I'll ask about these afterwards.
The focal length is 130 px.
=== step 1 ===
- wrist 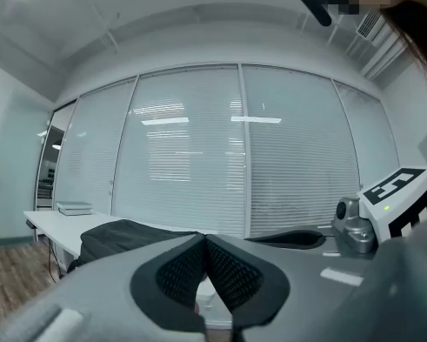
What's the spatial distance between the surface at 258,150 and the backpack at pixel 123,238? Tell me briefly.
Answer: Close to 38.3 inches.
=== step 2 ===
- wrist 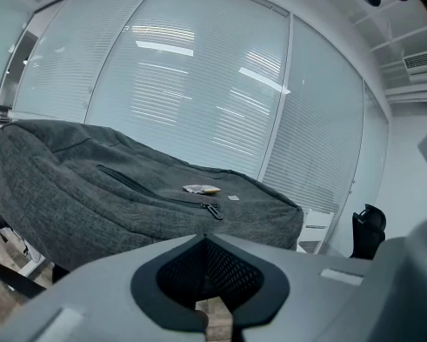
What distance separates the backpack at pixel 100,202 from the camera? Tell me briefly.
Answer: Maybe 3.1 inches.
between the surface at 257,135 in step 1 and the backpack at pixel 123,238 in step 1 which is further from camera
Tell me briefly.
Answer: The surface at 257,135 in step 1 lies farther out.
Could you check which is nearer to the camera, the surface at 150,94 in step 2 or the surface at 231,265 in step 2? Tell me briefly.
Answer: I'd say the surface at 231,265 in step 2.
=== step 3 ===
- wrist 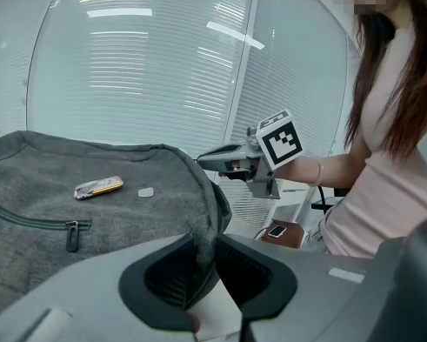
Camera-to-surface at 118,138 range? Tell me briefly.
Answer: Approximately 20.0 inches.
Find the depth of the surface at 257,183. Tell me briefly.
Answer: Depth: 9.4 inches.
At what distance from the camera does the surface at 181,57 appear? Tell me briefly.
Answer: The camera is 18.2 inches from the surface at 181,57.
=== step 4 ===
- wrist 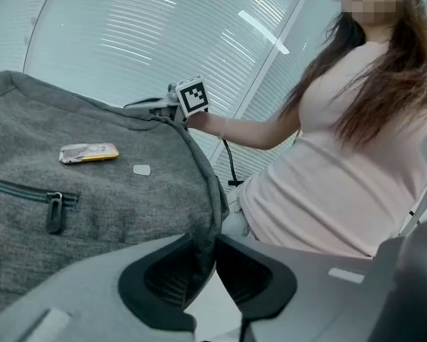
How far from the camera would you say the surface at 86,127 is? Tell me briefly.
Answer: About 5.7 inches from the camera.
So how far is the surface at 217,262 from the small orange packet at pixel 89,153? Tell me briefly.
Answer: Roughly 6.8 inches in a straight line.
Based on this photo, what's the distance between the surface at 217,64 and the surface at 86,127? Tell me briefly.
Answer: It's about 21.7 inches.
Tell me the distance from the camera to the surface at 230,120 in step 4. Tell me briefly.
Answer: I'd say 14.2 inches.
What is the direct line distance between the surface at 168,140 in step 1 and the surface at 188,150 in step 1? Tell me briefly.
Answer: About 7.8 inches apart.
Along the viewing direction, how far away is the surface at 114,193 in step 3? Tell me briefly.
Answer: About 6.0 inches.
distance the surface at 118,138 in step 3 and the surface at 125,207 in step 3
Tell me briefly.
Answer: roughly 21.0 inches
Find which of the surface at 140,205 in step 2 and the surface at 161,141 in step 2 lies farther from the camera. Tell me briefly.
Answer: It's the surface at 161,141 in step 2.
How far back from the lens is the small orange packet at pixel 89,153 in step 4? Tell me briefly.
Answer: Close to 4.4 inches.
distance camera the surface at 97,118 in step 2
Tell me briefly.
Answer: Maybe 22.5 inches.
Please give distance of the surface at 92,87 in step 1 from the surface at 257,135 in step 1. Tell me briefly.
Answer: That's roughly 89.4 inches.
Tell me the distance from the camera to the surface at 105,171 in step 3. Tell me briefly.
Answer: 7.4 inches from the camera.
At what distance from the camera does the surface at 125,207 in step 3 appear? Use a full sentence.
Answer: The camera is 5.3 inches from the surface at 125,207 in step 3.
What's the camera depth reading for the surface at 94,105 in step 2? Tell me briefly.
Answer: Close to 21.7 inches.
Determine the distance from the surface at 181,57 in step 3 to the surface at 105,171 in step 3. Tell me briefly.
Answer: I'd say 22.6 inches.
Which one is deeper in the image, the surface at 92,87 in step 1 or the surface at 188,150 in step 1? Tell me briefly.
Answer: The surface at 92,87 in step 1 is farther.
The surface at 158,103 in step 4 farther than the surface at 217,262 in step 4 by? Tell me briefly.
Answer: About 6.2 inches.
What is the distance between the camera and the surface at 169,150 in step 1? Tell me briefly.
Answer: Its depth is about 39.6 inches.
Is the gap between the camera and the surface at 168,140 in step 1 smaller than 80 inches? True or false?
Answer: True.
